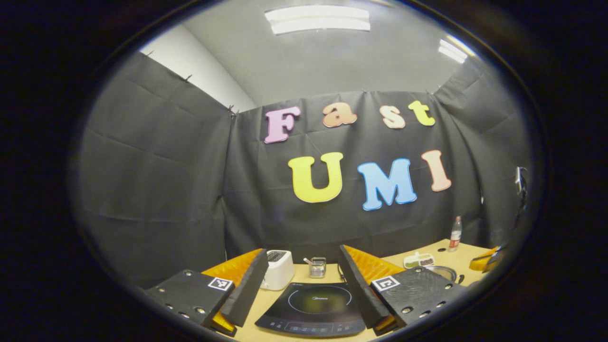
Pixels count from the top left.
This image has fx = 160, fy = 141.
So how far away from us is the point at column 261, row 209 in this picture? 97.4 centimeters
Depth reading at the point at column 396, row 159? 89.4 centimeters
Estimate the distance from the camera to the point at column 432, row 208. 75.3 centimeters
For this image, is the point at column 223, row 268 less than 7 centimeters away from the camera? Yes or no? no
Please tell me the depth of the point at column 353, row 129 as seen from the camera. 101.4 centimeters
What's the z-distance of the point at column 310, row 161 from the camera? 100.3 centimeters
